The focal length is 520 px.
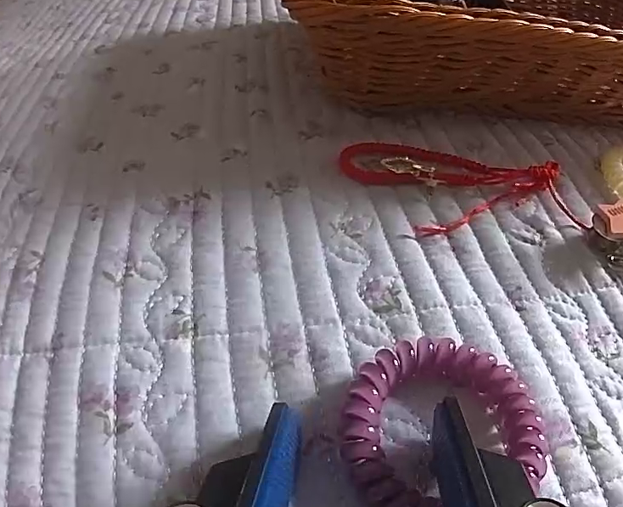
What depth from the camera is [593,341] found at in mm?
146

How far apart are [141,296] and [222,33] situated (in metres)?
0.220

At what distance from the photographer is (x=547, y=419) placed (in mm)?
125

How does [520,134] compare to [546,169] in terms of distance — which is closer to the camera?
[546,169]

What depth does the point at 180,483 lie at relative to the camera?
0.115 metres

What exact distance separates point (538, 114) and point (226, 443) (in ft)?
0.689

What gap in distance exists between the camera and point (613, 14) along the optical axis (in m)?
0.325

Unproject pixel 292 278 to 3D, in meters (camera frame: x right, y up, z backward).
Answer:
(-0.006, -0.008, -0.163)

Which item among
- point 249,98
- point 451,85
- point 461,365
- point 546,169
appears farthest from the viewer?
point 249,98

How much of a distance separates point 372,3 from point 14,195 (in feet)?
0.532

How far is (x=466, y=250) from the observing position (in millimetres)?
174

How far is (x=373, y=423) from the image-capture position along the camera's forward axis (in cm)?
12.2

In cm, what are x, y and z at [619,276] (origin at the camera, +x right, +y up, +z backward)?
(11.0, -0.7, -16.5)

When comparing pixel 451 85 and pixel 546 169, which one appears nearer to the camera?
pixel 546 169

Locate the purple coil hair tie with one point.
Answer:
(363, 424)

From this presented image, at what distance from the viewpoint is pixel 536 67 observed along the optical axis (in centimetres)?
20.2

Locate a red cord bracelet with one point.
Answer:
(434,174)

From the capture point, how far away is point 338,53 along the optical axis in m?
0.203

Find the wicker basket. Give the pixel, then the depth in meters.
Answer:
(502, 51), 0.191 meters

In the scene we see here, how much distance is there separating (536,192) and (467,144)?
1.56 inches
